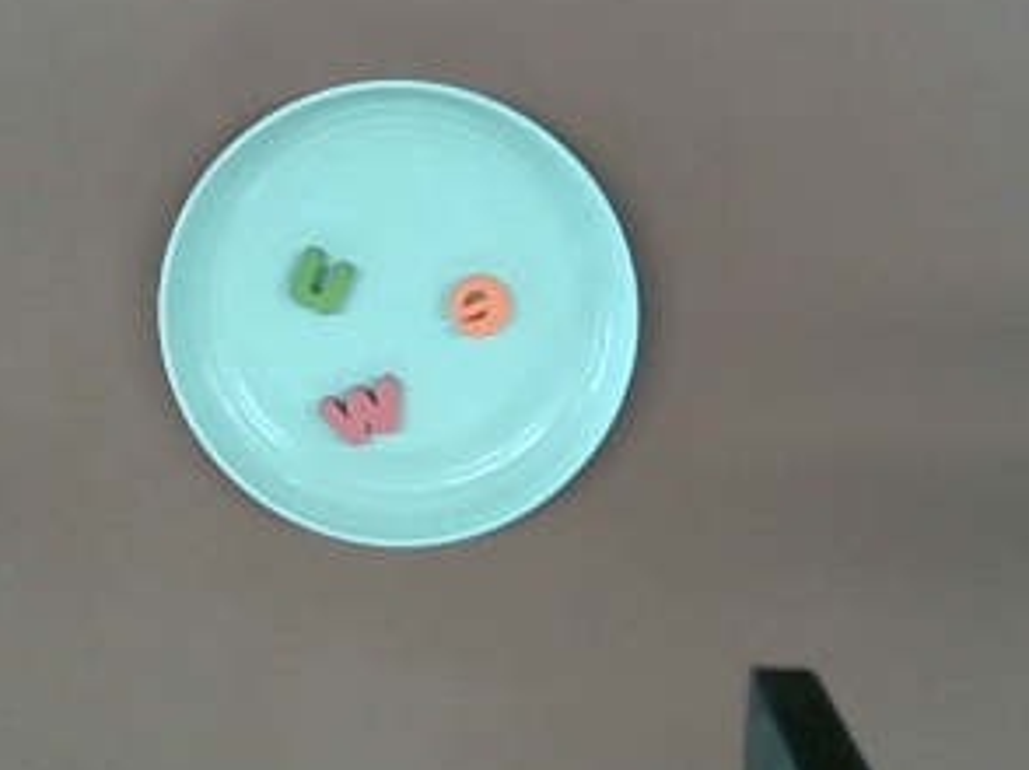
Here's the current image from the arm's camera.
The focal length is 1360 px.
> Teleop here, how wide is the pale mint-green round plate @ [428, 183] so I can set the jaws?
19.8 centimetres
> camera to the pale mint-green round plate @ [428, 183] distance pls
56.7 centimetres
